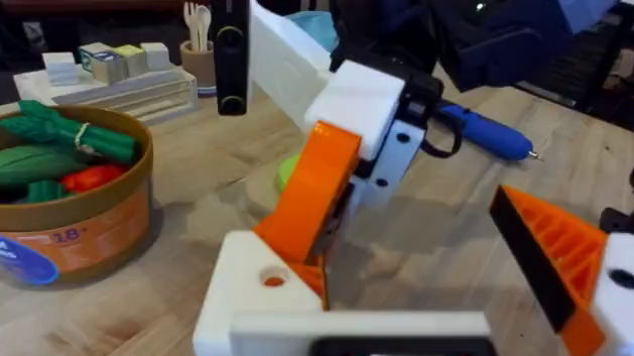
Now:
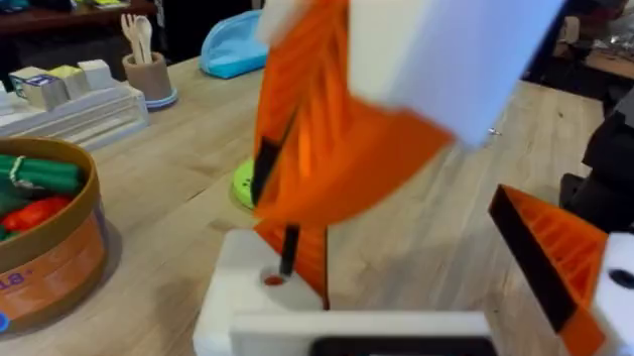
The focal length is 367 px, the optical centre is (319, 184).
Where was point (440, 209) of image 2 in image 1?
[473, 226]
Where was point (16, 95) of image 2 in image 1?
[82, 67]
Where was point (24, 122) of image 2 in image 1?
[87, 93]
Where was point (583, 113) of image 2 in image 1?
[630, 149]
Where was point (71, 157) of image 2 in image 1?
[130, 130]
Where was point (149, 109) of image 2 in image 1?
[199, 94]
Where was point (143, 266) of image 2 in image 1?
[181, 241]
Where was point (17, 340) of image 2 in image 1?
[63, 292]
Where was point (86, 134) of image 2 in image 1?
[139, 111]
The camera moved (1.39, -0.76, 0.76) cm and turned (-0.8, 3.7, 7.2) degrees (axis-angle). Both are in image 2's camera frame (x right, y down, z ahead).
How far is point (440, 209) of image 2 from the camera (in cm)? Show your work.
In image 1: (473, 226)
Lens distortion: small
Without the rotation = (473, 226) rotated by (0.8, -3.7, -7.2) degrees = (449, 202)
Disparity in x = 449 - 440 = 9 px, too small to triangulate
Depth by eye ≈ 44.8 cm
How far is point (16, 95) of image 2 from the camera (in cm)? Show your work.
In image 1: (82, 67)
Lens distortion: small
Without the rotation = (82, 67) rotated by (0.8, -3.7, -7.2) degrees = (32, 89)
Disparity in x = 32 - 16 = 16 px
Pixels from centre = 32 - 319 = -287 px
Depth = (focal length × move right - pixels from centre × move ahead) / disparity = (367 × 1.39 - (-287) × 0.76) / 16 = (510.13 - (-218.12)) / 16 = 728.25 / 16 = 45.5 cm
